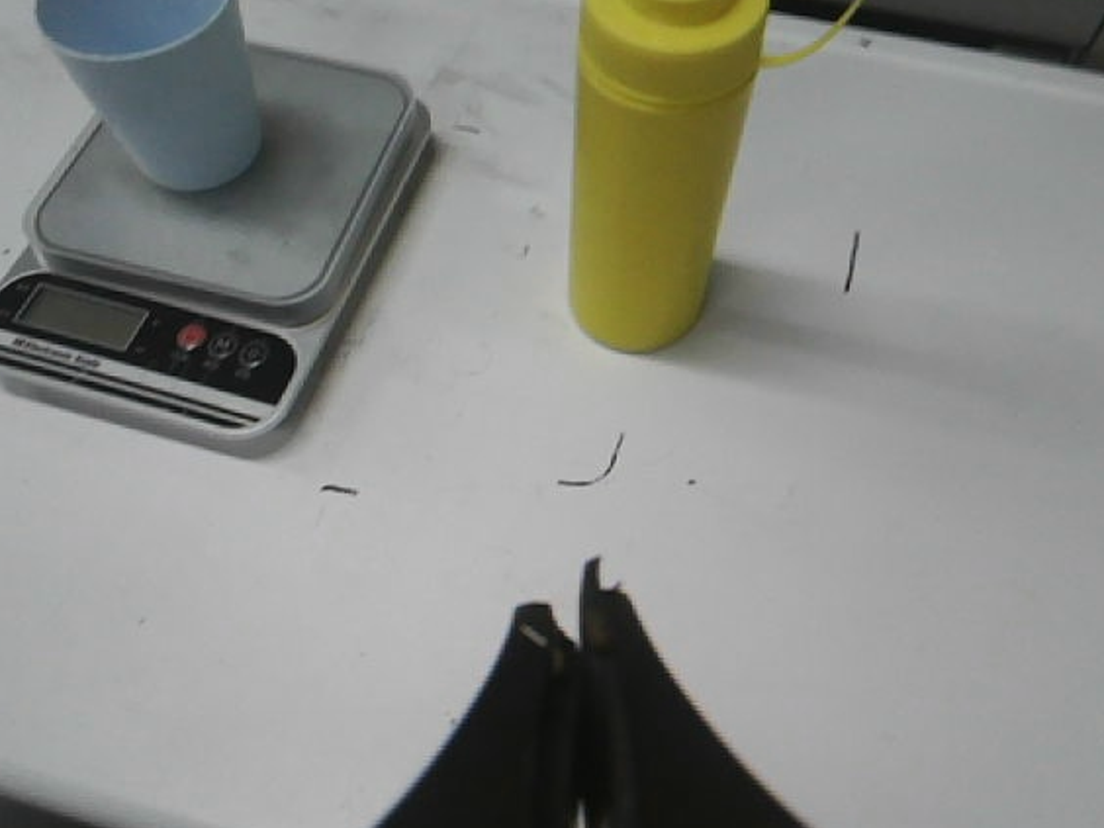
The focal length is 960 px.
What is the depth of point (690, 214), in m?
0.363
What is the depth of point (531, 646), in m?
0.099
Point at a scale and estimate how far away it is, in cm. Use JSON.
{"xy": [161, 310], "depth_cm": 42.2}
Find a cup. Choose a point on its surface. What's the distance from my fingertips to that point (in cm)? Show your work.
Where the fingertips would meet: at (582, 674), depth ≈ 11.7 cm
Cup: at (183, 79), depth ≈ 37.4 cm
Ahead = object depth - fingertip depth = 37.4 - 11.7 = 25.7 cm
Right of the fingertips ≈ -14.7 cm
Down from the fingertips ≈ -15.9 cm
Distance = sqrt(ahead^2 + right^2 + down^2) = sqrt(25.7^2 + (-14.7)^2 + (-15.9)^2) = 33.6 cm
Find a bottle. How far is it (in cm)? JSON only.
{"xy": [670, 46], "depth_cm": 30.1}
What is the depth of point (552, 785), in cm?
7.6
